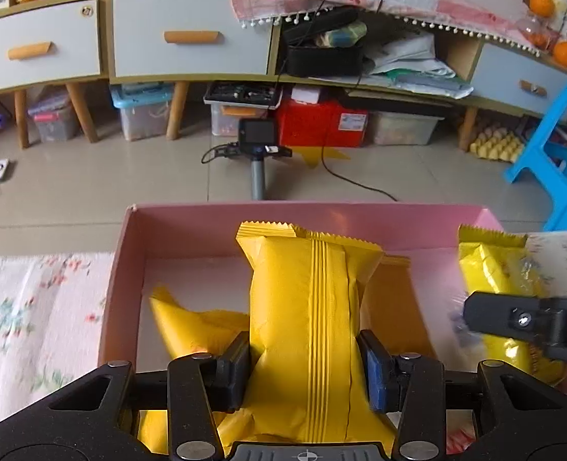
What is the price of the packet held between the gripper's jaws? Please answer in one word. Unknown
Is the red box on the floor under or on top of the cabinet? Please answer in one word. Under
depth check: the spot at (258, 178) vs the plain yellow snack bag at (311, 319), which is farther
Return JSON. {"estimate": "spot at (258, 178)"}
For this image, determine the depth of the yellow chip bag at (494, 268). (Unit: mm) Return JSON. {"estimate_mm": 153}
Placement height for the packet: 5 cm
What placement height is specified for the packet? The specified placement height for the packet is 5 cm.
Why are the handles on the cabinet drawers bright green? The drawer handles are not bright green; they are a light wood colour.
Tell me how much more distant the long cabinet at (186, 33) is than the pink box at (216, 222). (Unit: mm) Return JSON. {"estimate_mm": 506}
